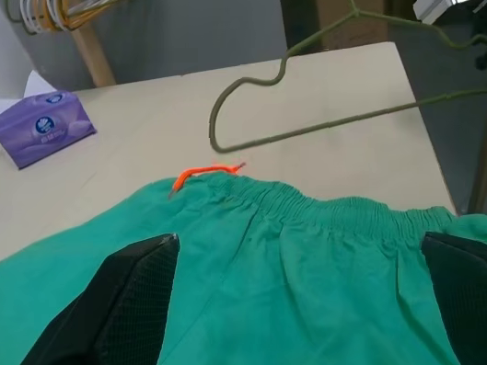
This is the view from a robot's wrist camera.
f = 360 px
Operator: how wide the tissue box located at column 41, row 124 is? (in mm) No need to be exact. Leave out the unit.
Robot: 83
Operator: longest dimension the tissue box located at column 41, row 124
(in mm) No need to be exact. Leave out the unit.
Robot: 117
